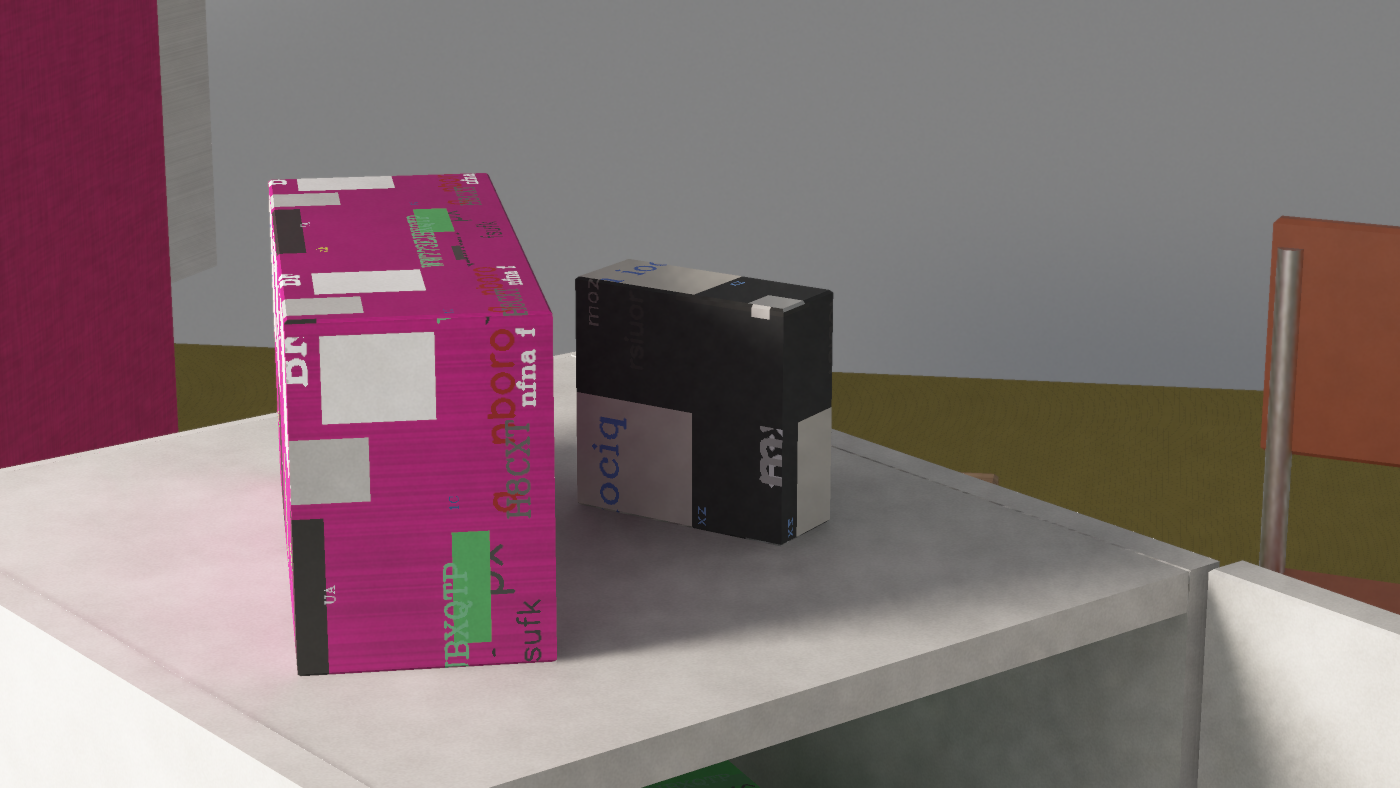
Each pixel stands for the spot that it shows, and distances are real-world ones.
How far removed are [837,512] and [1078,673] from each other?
3.39 inches

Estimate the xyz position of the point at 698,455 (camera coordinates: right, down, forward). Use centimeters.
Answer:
(0.0, 1.8, 85.6)

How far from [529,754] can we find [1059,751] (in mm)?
236

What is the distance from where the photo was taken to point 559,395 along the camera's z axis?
0.999 metres

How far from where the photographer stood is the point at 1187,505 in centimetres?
486.4

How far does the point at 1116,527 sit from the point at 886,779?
0.137 metres

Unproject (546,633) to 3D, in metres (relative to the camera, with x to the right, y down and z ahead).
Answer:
(-0.040, 0.062, 0.757)

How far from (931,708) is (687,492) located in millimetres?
123

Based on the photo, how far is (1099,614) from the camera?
2.651ft

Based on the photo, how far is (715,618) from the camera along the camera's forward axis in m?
0.791

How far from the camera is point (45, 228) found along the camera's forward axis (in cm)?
230.3

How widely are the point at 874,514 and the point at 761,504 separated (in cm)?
4.5

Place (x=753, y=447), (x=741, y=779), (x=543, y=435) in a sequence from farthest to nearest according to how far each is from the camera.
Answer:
(x=741, y=779) > (x=753, y=447) > (x=543, y=435)

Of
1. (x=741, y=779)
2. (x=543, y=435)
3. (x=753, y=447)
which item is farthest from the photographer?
(x=741, y=779)

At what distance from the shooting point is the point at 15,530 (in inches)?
33.90

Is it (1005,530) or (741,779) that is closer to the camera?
(1005,530)

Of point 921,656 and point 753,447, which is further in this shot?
point 753,447

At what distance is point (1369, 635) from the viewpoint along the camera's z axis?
788 millimetres

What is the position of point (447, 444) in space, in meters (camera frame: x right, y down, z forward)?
(-0.064, 0.013, 0.739)

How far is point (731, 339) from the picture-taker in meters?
0.840

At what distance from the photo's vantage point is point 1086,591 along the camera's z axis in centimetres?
81.2

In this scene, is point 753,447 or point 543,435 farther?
point 753,447
